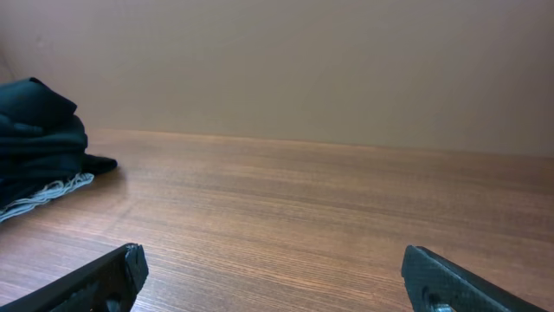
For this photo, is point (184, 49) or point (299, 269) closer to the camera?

point (299, 269)

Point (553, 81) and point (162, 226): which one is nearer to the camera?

point (162, 226)

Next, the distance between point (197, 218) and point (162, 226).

about 5.0 centimetres

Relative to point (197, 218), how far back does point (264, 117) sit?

about 23.2 centimetres

